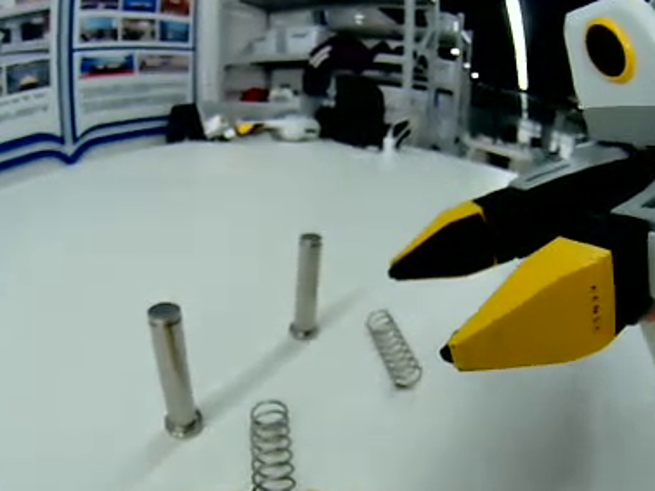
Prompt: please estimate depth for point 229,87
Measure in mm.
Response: around 2666 millimetres

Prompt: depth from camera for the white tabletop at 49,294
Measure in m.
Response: around 0.217 metres

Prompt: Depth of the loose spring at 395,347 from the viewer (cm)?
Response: around 18.7 centimetres

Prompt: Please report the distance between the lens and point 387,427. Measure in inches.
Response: around 5.7 inches

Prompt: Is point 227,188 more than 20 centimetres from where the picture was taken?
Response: yes

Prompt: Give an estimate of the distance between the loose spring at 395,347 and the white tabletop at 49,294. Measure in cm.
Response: around 24.7 centimetres

